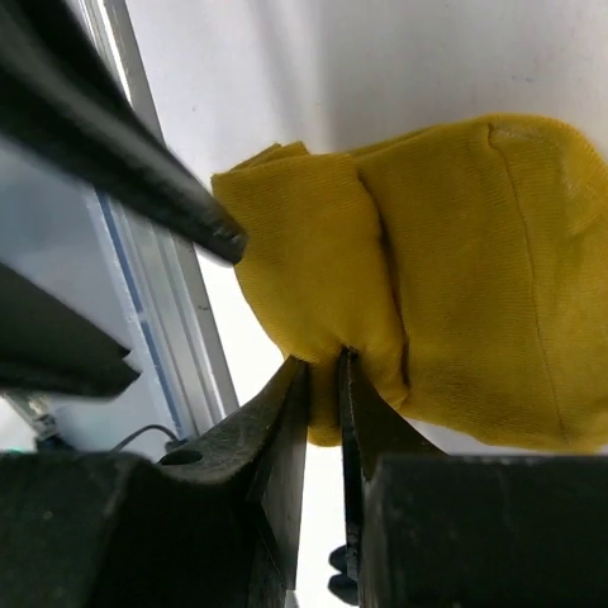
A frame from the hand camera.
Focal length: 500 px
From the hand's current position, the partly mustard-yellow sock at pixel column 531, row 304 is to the right.
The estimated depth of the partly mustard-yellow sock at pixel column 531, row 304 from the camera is 10.9 cm.
